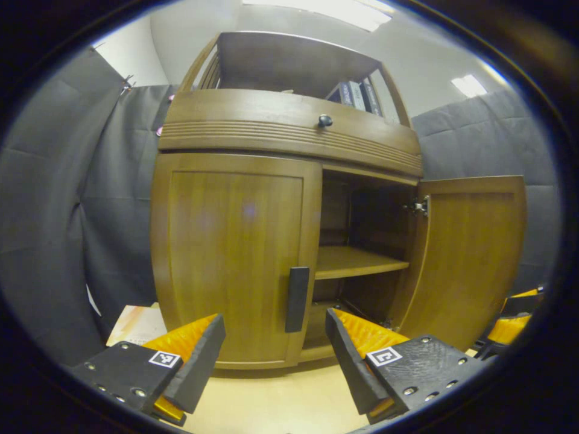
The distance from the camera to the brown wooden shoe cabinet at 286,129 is 32 cm.
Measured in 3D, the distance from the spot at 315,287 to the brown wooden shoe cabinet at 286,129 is 71 cm.
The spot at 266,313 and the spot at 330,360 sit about 38 cm from each other.
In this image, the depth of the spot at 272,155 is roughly 33 cm.
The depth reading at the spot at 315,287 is 78 cm.
